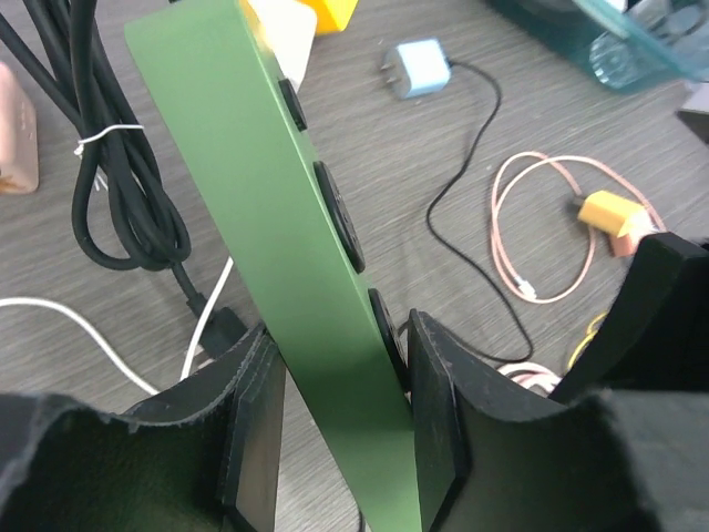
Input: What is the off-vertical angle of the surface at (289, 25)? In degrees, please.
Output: 90 degrees
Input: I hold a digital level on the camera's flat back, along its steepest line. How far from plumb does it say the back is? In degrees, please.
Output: 66 degrees
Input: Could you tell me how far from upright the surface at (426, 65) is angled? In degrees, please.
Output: 88 degrees
